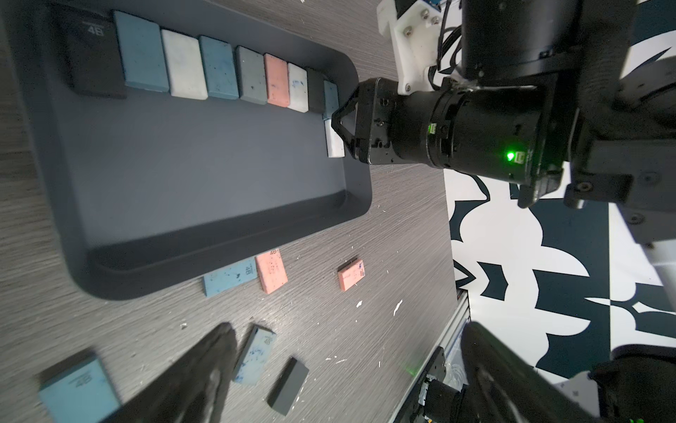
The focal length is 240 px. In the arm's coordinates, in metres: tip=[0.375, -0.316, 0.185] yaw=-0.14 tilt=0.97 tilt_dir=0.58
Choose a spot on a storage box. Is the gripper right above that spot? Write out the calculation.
Storage box: pixel (204, 252)
Spot straight below the gripper: (210, 282)
Offset right in the picture ≈ -0.005 m
Offset up in the picture ≈ 0.023 m
Picture right, in the arm's axes = (cos(yaw), sin(yaw)) = (cos(-0.14), sin(-0.14)) = (0.990, -0.140)
Picture up, in the arm's axes = (-sin(yaw), cos(yaw)) = (0.140, 0.990)
Move = offset right × picture right + offset up × picture up = -0.005 × (0.990, -0.140) + 0.023 × (0.140, 0.990) = (-0.002, 0.023) m
New position = tip + move = (0.375, -0.316) + (-0.002, 0.023) = (0.373, -0.293) m
Length of the move = √((-0.002)² + 0.023²) = 0.023 m
Lined up (within 0.02 m)? 0.023 ≥ 0.02, so no
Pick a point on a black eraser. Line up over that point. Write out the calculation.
Black eraser: pixel (97, 58)
Spot straight below the gripper: (210, 282)
Offset right in the picture ≈ -0.077 m
Offset up in the picture ≈ 0.145 m
Picture right, in the arm's axes = (cos(yaw), sin(yaw)) = (cos(-0.14), sin(-0.14)) = (0.990, -0.140)
Picture up, in the arm's axes = (-sin(yaw), cos(yaw)) = (0.140, 0.990)
Move = offset right × picture right + offset up × picture up = -0.077 × (0.990, -0.140) + 0.145 × (0.140, 0.990) = (-0.056, 0.154) m
New position = tip + move = (0.375, -0.316) + (-0.056, 0.154) = (0.319, -0.162) m
Length of the move = √((-0.056)² + 0.154²) = 0.164 m
Lined up to begin with (within 0.02 m)? 0.164 ≥ 0.02, so no
